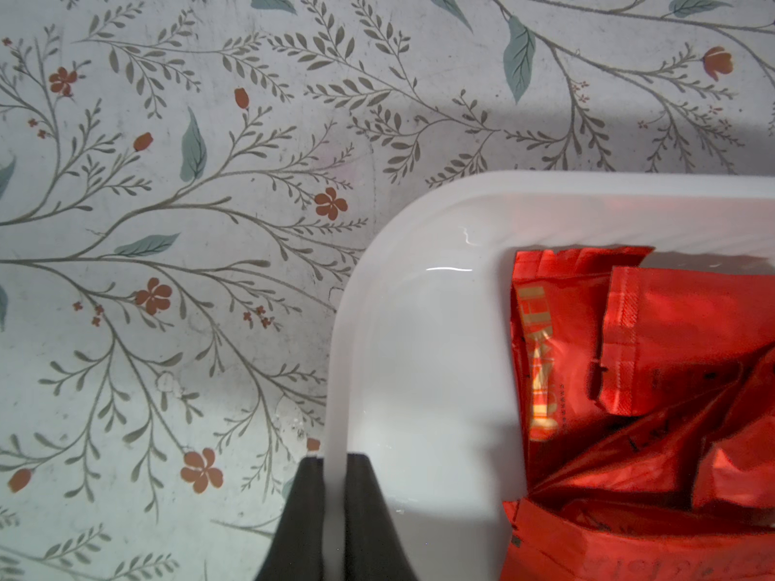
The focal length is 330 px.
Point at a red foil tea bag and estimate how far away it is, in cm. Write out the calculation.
Position in the image: (690, 324)
Edges: (701, 391), (706, 272)
Size in the image = sqrt((706 - 701)**2 + (391 - 272)**2) = 119 px
Physical size ~ 4.2 cm
Distance from the camera = focal length * physical size / size in the image = 330 * 4.2 / 119 = 11.6 cm
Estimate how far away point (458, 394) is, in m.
0.141
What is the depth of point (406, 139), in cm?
15.5
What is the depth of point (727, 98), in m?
0.156
